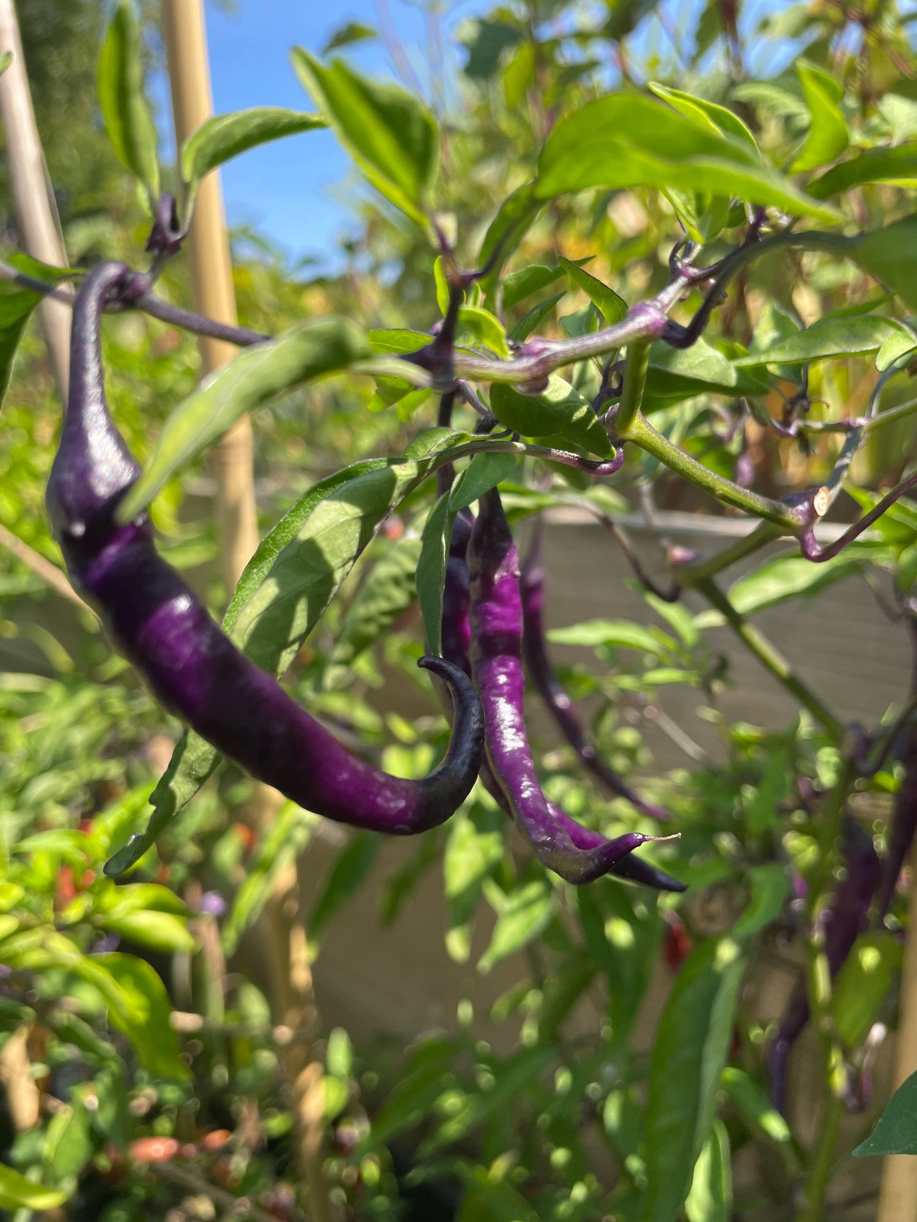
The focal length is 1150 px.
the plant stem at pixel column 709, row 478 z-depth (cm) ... 20
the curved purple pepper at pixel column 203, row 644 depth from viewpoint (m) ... 0.16
